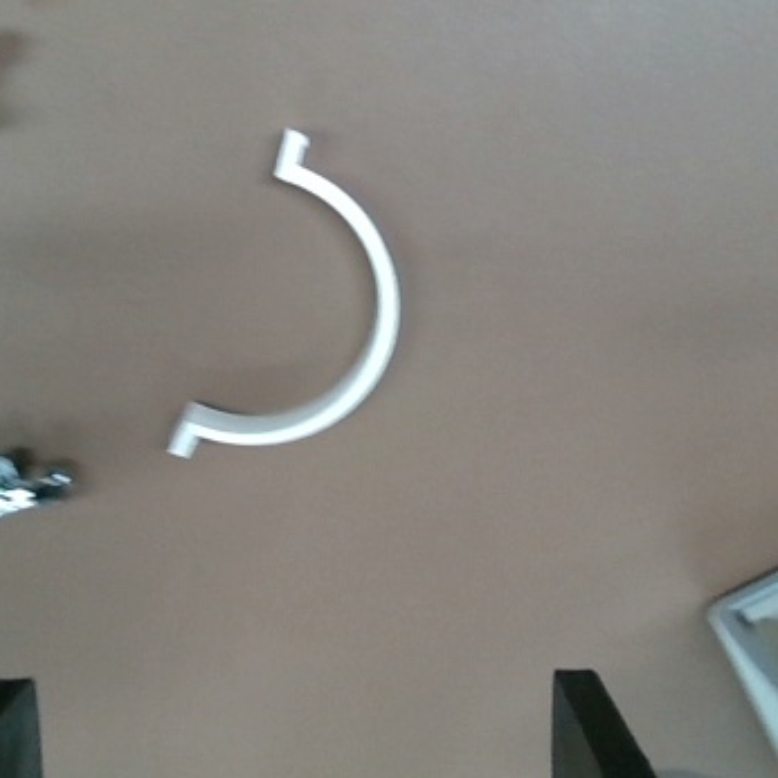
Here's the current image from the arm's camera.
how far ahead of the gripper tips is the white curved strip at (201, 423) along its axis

about 13.2 in

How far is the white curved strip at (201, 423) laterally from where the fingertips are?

3.1 in left

